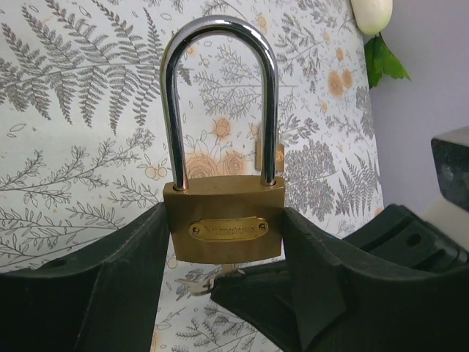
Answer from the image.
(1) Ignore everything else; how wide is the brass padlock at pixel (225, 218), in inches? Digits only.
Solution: 1.8
